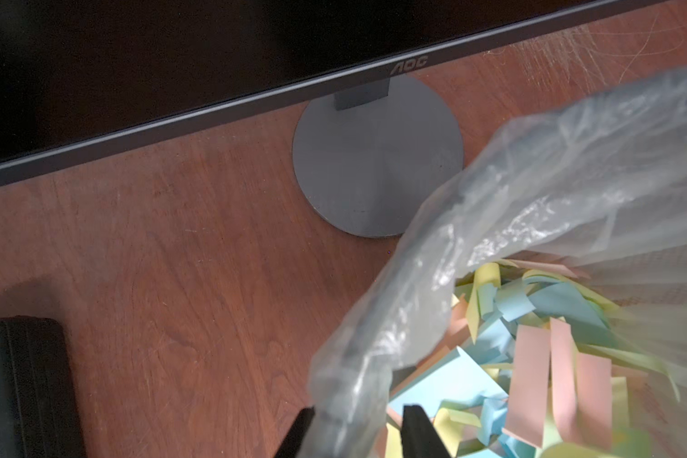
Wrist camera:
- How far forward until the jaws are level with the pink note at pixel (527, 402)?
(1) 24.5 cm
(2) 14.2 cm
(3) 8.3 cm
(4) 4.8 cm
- 4
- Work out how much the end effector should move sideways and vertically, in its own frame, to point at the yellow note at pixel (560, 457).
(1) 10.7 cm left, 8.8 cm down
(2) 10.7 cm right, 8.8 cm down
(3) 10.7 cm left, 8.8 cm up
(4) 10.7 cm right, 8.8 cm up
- 2
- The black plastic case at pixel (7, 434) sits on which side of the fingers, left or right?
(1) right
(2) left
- 2
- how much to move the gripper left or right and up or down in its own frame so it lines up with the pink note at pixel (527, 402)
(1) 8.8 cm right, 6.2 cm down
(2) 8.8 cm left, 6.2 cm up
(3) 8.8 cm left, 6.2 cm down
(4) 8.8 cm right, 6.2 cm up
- 1
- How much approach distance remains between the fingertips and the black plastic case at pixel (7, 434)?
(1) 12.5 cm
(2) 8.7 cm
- 2
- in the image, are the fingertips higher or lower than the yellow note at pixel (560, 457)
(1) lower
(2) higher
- 2
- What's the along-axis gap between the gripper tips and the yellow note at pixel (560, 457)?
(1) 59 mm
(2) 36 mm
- 2
